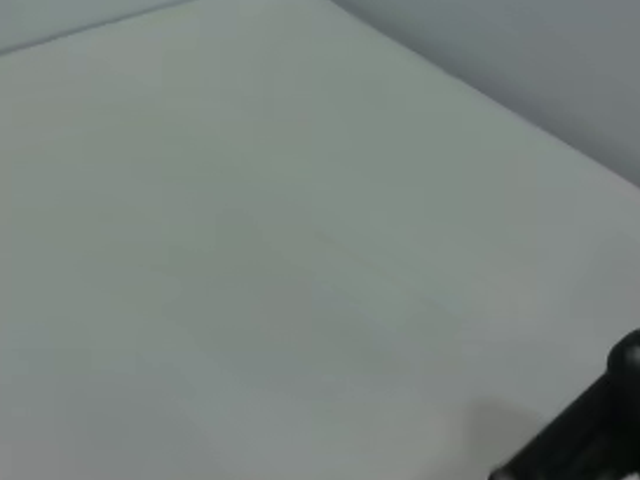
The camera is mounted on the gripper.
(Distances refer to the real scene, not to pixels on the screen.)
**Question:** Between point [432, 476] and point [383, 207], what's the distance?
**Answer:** Around 20.2 cm.

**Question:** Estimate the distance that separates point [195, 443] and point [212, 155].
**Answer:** Around 21.7 cm.

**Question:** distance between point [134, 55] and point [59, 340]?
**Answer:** Around 26.1 cm.

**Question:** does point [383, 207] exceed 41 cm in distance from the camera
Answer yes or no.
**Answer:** Yes.

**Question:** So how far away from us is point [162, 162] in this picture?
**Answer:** Around 65.9 cm.

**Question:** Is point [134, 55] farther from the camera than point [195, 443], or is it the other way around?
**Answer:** Point [134, 55].

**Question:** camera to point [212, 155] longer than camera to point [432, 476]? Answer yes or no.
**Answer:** Yes.

